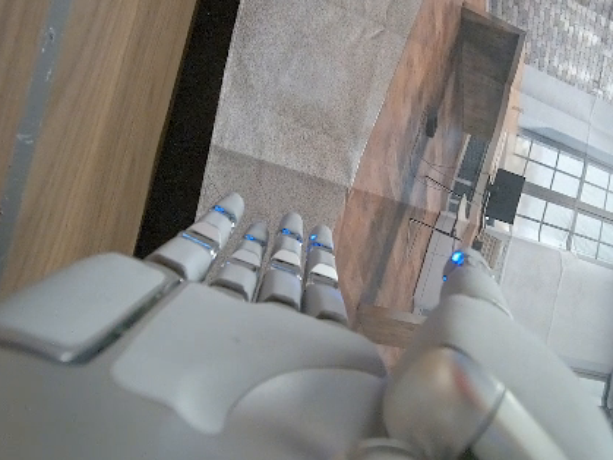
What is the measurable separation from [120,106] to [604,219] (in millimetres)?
737

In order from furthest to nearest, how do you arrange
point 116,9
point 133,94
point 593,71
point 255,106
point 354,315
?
point 593,71
point 354,315
point 255,106
point 133,94
point 116,9

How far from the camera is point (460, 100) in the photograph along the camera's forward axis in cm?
47.3

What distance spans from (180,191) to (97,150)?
0.471 ft

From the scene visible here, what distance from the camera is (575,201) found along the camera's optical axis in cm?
51.2

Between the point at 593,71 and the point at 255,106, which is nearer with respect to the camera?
the point at 255,106

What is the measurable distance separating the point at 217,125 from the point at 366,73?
0.708 feet

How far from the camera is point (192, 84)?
1.498 feet

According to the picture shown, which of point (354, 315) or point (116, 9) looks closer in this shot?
point (116, 9)

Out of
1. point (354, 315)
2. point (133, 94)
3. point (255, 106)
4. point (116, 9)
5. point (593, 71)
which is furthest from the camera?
point (593, 71)

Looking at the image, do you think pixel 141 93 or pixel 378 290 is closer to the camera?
pixel 141 93

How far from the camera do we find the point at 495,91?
0.481 meters

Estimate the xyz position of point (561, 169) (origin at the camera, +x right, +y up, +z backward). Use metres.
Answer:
(0.432, 0.095, -0.504)

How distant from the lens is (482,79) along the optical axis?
477 mm

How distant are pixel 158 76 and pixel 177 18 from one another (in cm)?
7.4

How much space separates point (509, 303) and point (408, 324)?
0.182 m

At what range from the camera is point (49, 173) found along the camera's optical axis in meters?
0.255

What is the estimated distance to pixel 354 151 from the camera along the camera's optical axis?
45.5cm

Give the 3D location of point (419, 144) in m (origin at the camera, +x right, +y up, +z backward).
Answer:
(0.170, 0.119, -0.468)

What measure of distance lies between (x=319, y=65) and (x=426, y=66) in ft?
0.533

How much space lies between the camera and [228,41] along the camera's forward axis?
44.0 centimetres

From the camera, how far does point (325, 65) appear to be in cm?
44.4

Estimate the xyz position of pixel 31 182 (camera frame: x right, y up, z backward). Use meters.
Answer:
(-0.183, 0.030, -0.239)
